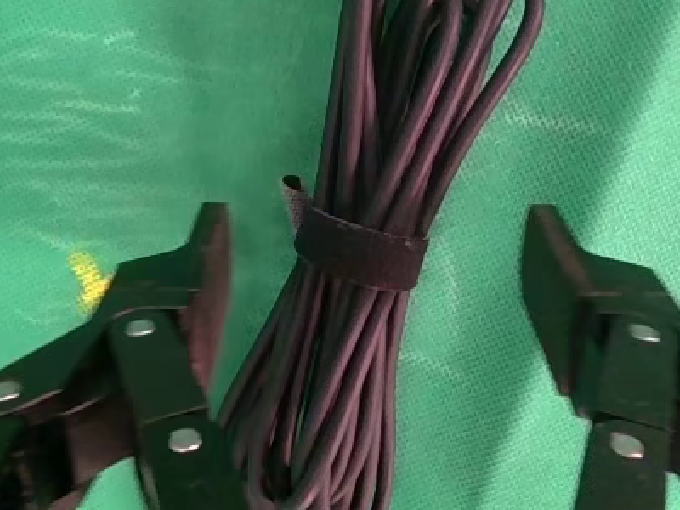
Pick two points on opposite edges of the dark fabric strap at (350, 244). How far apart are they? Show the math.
Physical size: about 3.0 cm
Edges: (291, 216), (419, 276)
Size in the image = sqrt((419 - 291)^2 + (276 - 216)^2) = 141 px
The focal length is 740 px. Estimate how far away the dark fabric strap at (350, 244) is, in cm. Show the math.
Distance = focal length * physical size / size in the image = 740 * 3.0 / 141 = 15.7 cm
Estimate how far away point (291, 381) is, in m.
0.17
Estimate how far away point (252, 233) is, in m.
0.18
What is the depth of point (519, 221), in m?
0.18
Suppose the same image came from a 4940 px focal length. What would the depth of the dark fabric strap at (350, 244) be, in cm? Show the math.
Distance = focal length * physical size / size in the image = 4940 * 3.0 / 141 = 105.1 cm
